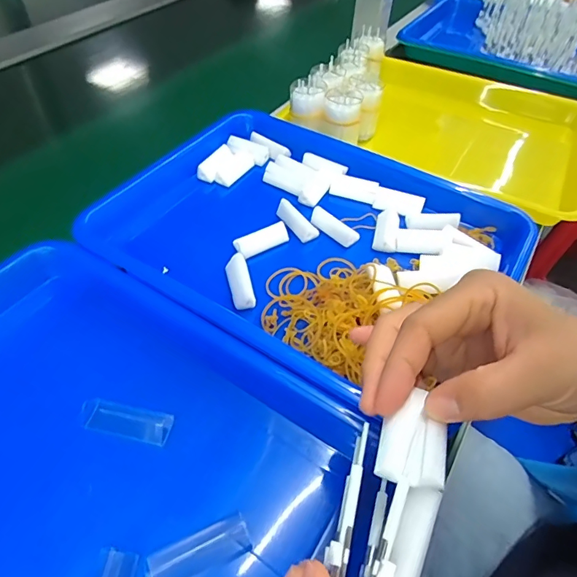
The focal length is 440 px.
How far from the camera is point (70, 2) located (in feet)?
5.826

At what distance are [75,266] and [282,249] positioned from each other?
166 millimetres

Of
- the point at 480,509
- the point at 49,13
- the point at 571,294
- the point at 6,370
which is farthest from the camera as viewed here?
the point at 49,13

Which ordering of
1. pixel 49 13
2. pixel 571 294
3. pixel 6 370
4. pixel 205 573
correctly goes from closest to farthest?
pixel 205 573
pixel 6 370
pixel 571 294
pixel 49 13

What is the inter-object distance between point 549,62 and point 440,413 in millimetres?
628

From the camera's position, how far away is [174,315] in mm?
308

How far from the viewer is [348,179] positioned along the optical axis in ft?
1.372

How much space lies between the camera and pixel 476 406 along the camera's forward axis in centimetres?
18.1

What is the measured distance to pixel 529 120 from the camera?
0.545 m

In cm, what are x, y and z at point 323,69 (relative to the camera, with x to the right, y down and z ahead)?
(3.9, -24.0, 47.7)

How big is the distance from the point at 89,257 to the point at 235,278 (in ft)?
0.373

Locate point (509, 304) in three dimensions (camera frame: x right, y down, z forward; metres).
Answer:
(0.100, 0.007, 0.198)

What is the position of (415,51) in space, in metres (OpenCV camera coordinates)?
(0.188, -0.352, 0.645)

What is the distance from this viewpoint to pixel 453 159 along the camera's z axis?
653 millimetres

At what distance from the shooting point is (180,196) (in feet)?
1.414

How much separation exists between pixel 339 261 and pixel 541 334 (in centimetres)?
19.4

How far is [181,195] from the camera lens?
43.2 centimetres

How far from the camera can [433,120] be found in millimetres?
613

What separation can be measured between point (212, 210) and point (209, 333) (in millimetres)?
160

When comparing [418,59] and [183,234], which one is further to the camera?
[418,59]

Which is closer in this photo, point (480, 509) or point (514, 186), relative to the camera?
point (480, 509)

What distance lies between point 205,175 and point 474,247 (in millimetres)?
255

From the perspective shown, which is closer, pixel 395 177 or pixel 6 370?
pixel 6 370
